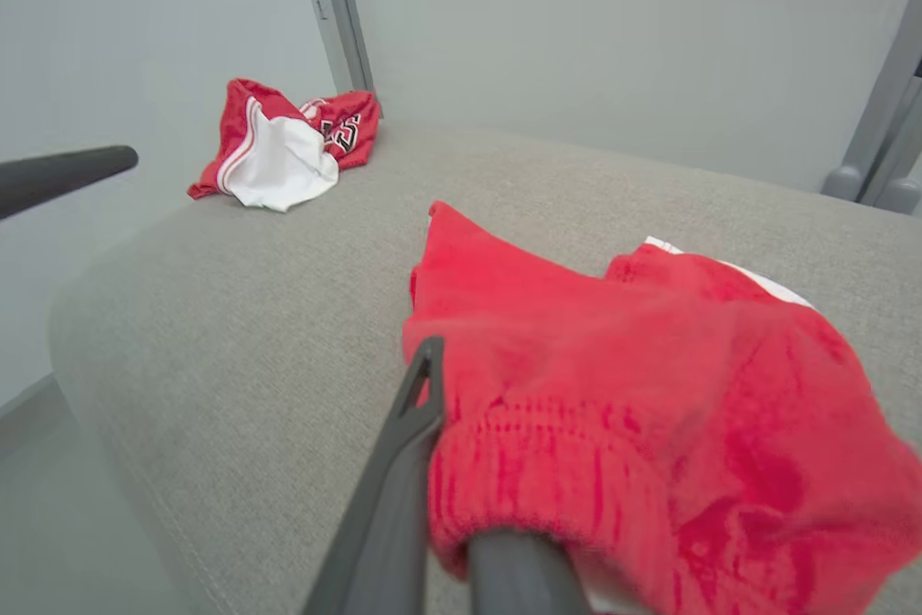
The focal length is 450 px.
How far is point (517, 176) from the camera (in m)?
0.42
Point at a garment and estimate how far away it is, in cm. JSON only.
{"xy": [287, 145], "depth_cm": 47.6}
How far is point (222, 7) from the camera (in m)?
0.78
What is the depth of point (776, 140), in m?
0.64
